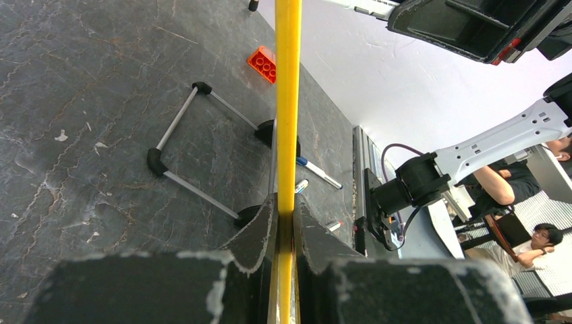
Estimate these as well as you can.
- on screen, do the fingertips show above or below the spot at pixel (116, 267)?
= above
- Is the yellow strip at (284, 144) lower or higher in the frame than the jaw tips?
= higher
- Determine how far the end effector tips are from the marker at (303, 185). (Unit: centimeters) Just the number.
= 26.7
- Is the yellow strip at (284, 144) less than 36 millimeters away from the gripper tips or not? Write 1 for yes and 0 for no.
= 0
